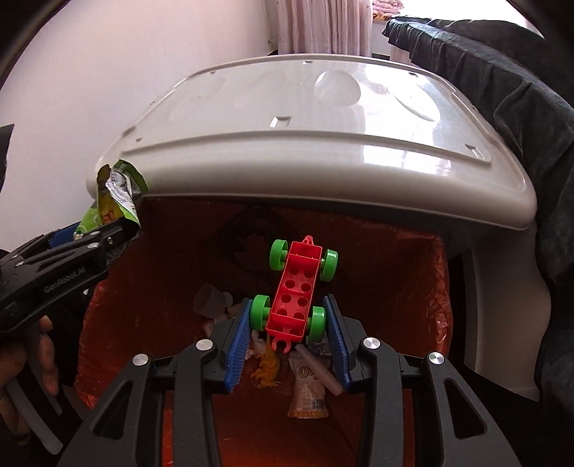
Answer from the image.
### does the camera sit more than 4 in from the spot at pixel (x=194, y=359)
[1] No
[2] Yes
[1] No

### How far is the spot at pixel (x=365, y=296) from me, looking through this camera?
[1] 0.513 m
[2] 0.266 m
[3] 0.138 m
[2] 0.266 m

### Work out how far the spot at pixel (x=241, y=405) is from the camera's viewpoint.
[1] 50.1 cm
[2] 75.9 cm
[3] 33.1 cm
[3] 33.1 cm

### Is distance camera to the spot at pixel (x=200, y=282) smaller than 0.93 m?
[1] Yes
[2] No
[1] Yes

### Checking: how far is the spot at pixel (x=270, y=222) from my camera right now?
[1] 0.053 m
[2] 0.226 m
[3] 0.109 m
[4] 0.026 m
[2] 0.226 m

